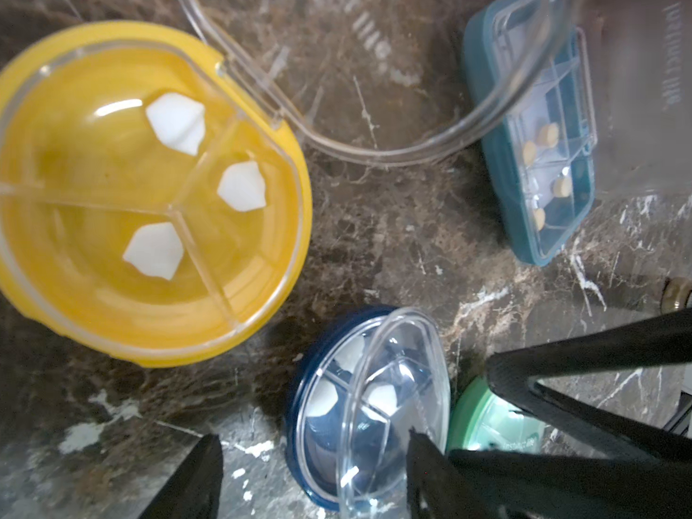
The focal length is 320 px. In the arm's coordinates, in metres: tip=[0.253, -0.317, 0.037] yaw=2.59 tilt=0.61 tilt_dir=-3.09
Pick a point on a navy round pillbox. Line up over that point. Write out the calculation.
Navy round pillbox: at (318, 408)
Going straight down, the gripper lands at: (297, 436)
Offset right in the image ~ 0.012 m
Offset up in the image ~ 0.002 m
Image right, in the arm's axes = (cos(yaw), sin(yaw)) = (cos(2.59), sin(2.59)) = (-0.852, 0.524)
Image up, in the arm's axes = (-sin(yaw), cos(yaw)) = (-0.524, -0.852)
Move = offset right * image right + offset up * image up = 0.012 * (-0.852, 0.524) + 0.002 * (-0.524, -0.852) = (-0.011, 0.005) m
New position = tip + move = (0.253, -0.317) + (-0.011, 0.005) = (0.242, -0.312) m
Length of the move = sqrt((-0.011)**2 + 0.005**2) = 0.012 m
Lined up before the move (within 0.02 m)? 0.012 < 0.02, so yes
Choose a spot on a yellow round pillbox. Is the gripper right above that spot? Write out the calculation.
Yellow round pillbox: at (134, 197)
Going straight down, the gripper lands at: (297, 436)
Offset right in the image ~ -0.042 m
Offset up in the image ~ 0.070 m
Image right, in the arm's axes = (cos(yaw), sin(yaw)) = (cos(2.59), sin(2.59)) = (-0.852, 0.524)
Image up, in the arm's axes = (-sin(yaw), cos(yaw)) = (-0.524, -0.852)
Move = offset right * image right + offset up * image up = -0.042 * (-0.852, 0.524) + 0.070 * (-0.524, -0.852) = (-0.001, -0.082) m
New position = tip + move = (0.253, -0.317) + (-0.001, -0.082) = (0.252, -0.399) m
Length of the move = sqrt((-0.001)**2 + (-0.082)**2) = 0.082 m
Lined up (within 0.02 m)? 0.082 >= 0.02, so no
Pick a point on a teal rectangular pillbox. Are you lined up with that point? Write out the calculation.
Teal rectangular pillbox: at (533, 155)
Going straight down, the gripper lands at: (297, 436)
Offset right in the image ~ 0.132 m
Offset up in the image ~ 0.096 m
Image right, in the arm's axes = (cos(yaw), sin(yaw)) = (cos(2.59), sin(2.59)) = (-0.852, 0.524)
Image up, in the arm's axes = (-sin(yaw), cos(yaw)) = (-0.524, -0.852)
Move = offset right * image right + offset up * image up = 0.132 * (-0.852, 0.524) + 0.096 * (-0.524, -0.852) = (-0.163, -0.013) m
New position = tip + move = (0.253, -0.317) + (-0.163, -0.013) = (0.090, -0.330) m
Length of the move = sqrt((-0.163)**2 + (-0.013)**2) = 0.164 m
Lined up (within 0.02 m)? 0.164 >= 0.02, so no
